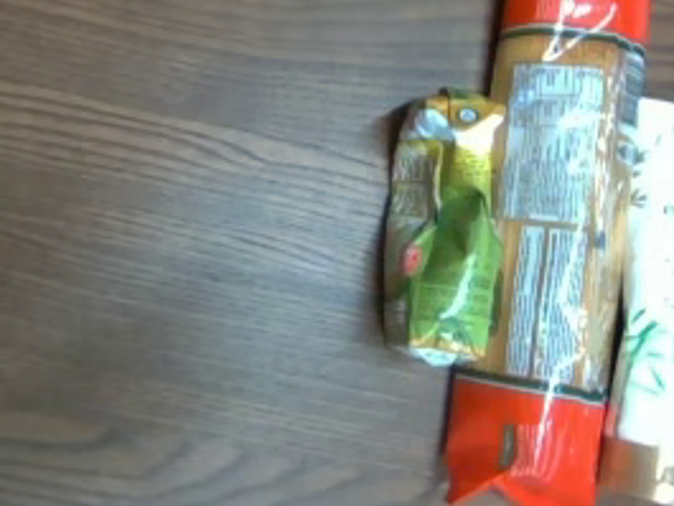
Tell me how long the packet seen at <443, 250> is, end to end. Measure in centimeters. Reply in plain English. At full length, the packet seen at <443, 250> measures close to 12.8 centimeters.
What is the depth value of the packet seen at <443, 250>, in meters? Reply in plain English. In camera coordinates, the packet seen at <443, 250> has a depth of 0.391 meters.
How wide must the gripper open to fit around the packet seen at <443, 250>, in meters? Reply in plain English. The span of the packet seen at <443, 250> from edge to edge is 0.054 meters.
